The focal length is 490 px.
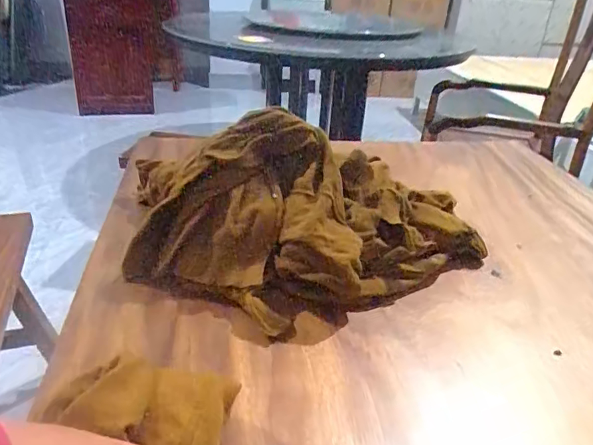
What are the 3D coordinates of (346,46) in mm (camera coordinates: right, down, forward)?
(164, -578, 1623)

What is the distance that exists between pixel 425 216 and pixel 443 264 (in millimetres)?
59

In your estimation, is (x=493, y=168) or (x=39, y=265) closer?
(x=493, y=168)

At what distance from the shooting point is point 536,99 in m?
1.646

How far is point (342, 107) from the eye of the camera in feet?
6.720

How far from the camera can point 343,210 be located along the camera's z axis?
1.729 feet

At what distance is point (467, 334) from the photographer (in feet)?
1.627

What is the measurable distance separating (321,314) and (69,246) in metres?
1.549

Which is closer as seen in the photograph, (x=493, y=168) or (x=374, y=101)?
(x=493, y=168)

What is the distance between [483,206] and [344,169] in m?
0.316

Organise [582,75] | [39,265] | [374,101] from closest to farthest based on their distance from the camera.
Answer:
[582,75] < [39,265] < [374,101]

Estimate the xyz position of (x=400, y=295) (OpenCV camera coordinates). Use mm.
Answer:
(113, 80, 536)

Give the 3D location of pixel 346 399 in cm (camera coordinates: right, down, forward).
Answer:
(4.3, 15.0, 41.7)

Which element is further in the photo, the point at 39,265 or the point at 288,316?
the point at 39,265

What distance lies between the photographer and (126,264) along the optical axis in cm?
53.0

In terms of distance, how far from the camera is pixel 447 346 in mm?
483

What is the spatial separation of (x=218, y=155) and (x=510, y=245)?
396mm

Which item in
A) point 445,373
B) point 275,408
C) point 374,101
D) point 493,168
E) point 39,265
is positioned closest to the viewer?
point 275,408

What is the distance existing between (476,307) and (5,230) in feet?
3.401

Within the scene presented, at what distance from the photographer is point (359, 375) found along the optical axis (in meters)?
0.442

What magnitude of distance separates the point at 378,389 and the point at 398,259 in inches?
6.17

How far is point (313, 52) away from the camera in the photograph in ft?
5.548

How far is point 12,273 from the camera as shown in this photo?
42.32 inches
